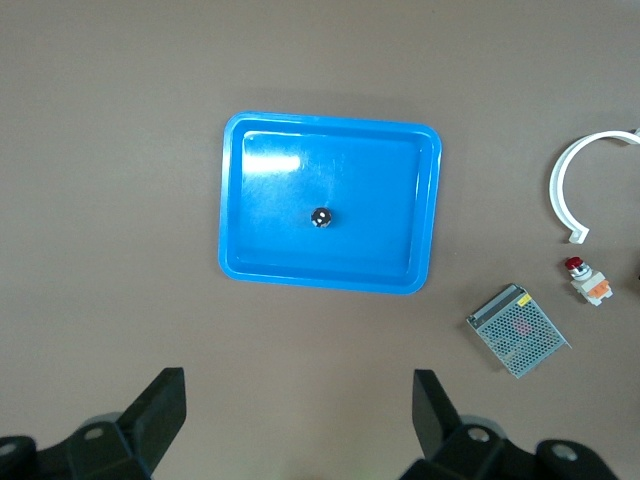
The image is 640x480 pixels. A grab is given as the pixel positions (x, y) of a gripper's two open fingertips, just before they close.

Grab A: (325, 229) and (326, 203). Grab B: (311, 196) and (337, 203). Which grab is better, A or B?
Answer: A

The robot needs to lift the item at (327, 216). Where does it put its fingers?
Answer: [[308, 209], [335, 223]]

